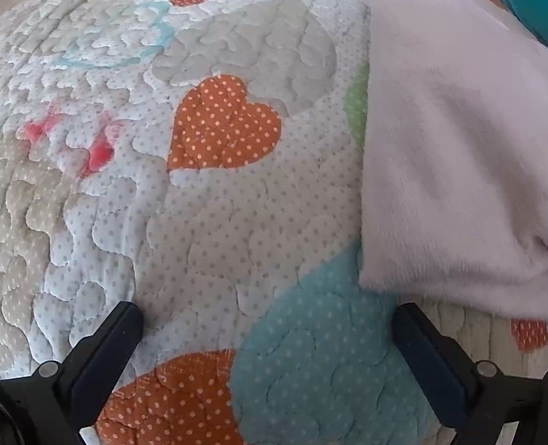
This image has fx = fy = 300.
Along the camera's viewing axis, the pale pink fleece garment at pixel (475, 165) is nine centimetres out.
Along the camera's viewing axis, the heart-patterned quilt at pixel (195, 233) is eleven centimetres out.
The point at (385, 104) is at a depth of eleven centimetres.
